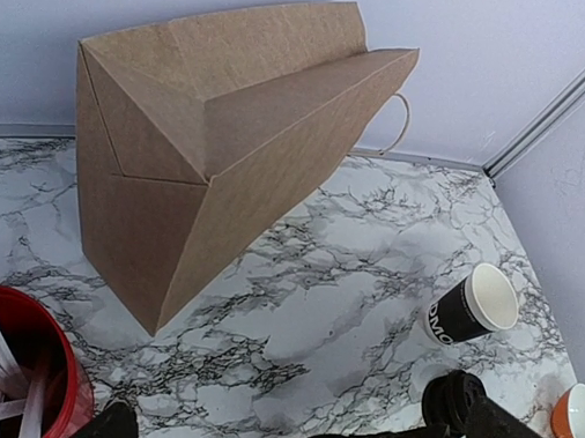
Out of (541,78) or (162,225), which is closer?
(162,225)

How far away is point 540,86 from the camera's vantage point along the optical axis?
62.9 centimetres

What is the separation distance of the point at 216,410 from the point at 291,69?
0.318 meters

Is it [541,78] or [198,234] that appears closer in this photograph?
[198,234]

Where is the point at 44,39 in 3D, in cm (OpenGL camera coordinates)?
(-28.4, 20.5, -35.3)

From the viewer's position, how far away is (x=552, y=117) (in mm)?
694

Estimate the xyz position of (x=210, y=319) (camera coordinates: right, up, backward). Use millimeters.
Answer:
(-86, -106, -398)

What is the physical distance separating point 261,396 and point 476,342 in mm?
346

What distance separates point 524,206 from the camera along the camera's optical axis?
2.577 feet

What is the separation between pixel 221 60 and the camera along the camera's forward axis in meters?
0.241

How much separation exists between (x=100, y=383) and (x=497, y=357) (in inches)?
21.55

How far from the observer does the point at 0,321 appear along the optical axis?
0.727 ft

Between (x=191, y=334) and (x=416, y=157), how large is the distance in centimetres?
53.7

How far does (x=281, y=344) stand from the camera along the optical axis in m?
0.413

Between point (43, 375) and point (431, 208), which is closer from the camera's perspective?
point (43, 375)

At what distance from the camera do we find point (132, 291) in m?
0.321

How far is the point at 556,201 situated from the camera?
0.711 metres

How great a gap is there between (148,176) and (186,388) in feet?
0.797

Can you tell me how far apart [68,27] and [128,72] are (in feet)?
0.870

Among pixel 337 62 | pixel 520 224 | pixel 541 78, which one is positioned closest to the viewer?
pixel 337 62

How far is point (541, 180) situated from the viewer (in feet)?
2.439

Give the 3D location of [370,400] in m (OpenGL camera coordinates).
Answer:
(0.090, -0.210, -0.413)

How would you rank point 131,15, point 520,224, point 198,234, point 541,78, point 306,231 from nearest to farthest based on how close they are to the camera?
point 198,234 → point 131,15 → point 306,231 → point 541,78 → point 520,224
